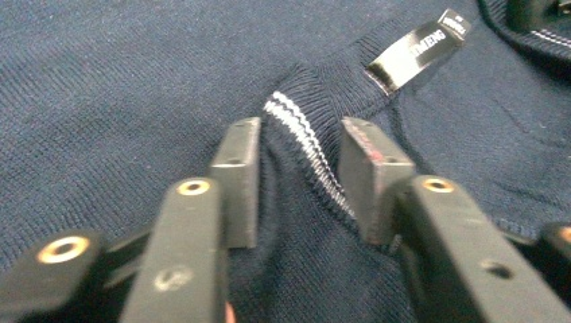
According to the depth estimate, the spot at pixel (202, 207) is 63mm from the camera.
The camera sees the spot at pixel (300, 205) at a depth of 93mm.
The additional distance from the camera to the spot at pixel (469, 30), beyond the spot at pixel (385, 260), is 60mm.
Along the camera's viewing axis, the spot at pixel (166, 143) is 101mm out.
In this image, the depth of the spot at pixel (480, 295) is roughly 43mm.
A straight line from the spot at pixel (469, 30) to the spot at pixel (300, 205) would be 133mm long.
